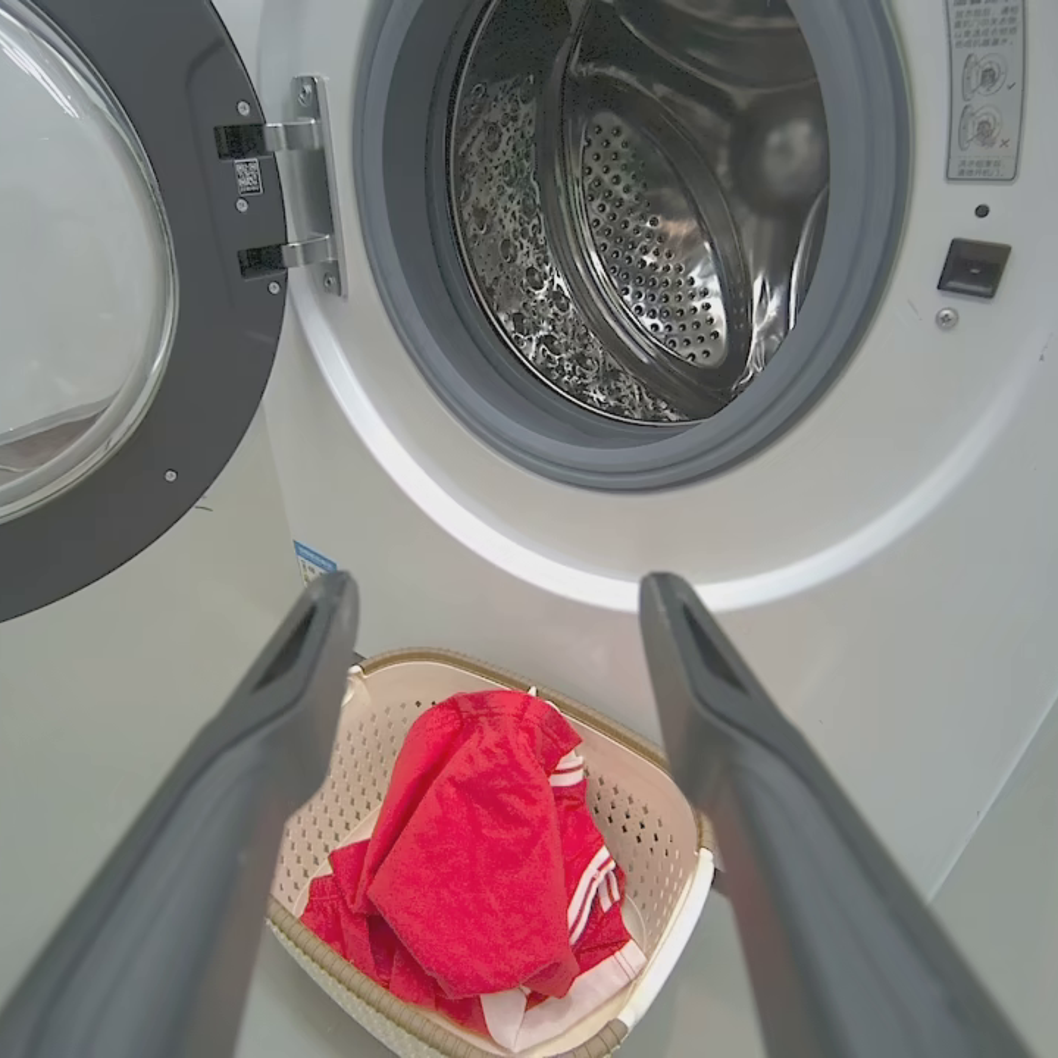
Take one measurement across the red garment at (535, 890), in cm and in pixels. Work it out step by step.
True size ≈ 19.8 cm
Edges: (387, 795), (623, 947)
Apparent size = √((623 - 387)² + (947 - 795)²) = 281 px
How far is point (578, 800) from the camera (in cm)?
52.0
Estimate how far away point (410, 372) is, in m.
0.516
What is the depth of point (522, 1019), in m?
0.463
